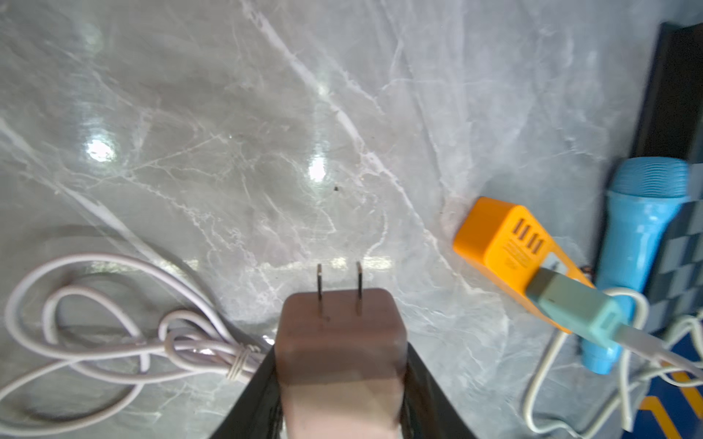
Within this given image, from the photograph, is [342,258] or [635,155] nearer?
[342,258]

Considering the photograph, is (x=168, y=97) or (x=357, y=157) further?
(x=357, y=157)

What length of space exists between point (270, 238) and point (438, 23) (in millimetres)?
166

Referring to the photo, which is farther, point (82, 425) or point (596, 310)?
point (596, 310)

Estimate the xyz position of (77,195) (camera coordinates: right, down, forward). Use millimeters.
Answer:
(-124, -9, 115)

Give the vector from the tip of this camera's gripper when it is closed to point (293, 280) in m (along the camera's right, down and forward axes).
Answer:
(-0.033, -0.011, 0.065)

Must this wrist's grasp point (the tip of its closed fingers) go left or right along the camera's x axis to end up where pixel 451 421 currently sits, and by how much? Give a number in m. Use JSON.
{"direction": "right", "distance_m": 0.026}

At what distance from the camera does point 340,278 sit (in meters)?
0.172

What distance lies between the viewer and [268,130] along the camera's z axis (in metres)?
0.137

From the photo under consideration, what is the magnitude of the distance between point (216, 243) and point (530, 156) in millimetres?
252

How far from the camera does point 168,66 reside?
0.383 ft

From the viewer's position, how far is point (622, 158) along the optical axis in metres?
0.257

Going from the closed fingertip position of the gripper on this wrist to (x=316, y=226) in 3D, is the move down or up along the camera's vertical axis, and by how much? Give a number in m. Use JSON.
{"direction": "up", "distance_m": 0.044}

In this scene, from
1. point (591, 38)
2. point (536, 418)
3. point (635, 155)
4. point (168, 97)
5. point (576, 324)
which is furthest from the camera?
point (536, 418)

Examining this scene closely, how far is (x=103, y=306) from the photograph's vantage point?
5.02 inches

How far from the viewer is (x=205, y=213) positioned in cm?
13.5

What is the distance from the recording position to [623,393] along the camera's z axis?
0.928ft

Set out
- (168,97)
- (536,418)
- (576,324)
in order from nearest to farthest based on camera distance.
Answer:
(168,97)
(576,324)
(536,418)

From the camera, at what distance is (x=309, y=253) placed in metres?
0.160

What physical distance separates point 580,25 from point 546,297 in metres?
0.207

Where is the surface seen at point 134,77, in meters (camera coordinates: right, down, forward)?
(-0.096, -0.060, 0.113)

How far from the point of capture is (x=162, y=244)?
5.16 inches

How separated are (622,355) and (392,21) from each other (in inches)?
15.96

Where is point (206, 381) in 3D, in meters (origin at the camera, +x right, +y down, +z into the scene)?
(-0.086, 0.097, 0.155)

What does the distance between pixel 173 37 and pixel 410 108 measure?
0.439 ft

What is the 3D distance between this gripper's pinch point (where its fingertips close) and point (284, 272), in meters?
0.075

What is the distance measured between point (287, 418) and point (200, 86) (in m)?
0.139
